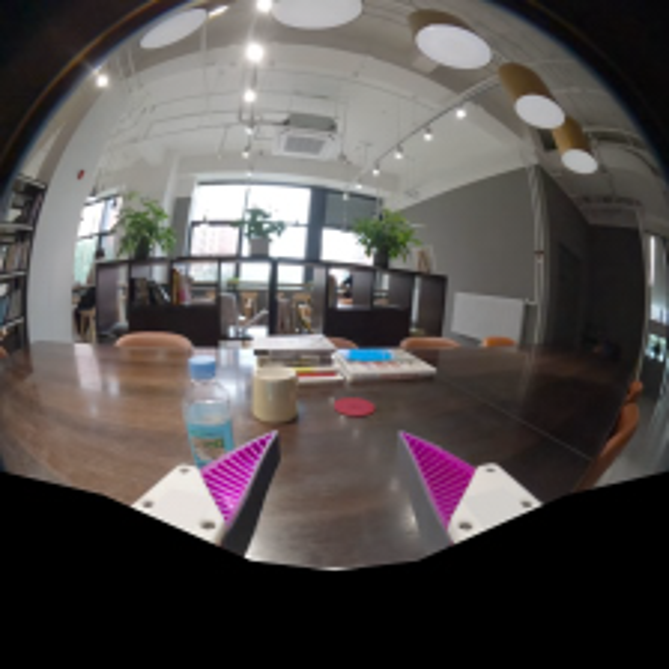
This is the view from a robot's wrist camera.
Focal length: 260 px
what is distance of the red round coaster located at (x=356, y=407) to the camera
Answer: The red round coaster located at (x=356, y=407) lies at roughly 0.54 m from the camera.
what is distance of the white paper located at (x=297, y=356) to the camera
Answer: The white paper located at (x=297, y=356) lies at roughly 0.71 m from the camera.
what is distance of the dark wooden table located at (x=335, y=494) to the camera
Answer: The dark wooden table located at (x=335, y=494) lies at roughly 0.29 m from the camera.
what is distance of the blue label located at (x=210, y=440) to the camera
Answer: The blue label located at (x=210, y=440) lies at roughly 0.25 m from the camera.
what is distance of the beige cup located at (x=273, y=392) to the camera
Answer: The beige cup located at (x=273, y=392) lies at roughly 0.45 m from the camera.
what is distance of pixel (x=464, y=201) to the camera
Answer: Pixel (x=464, y=201) lies at roughly 3.92 m from the camera.
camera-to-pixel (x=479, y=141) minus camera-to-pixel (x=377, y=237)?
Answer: The range offset of pixel (x=479, y=141) beyond pixel (x=377, y=237) is 0.94 m.
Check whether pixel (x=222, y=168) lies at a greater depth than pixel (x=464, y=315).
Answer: yes
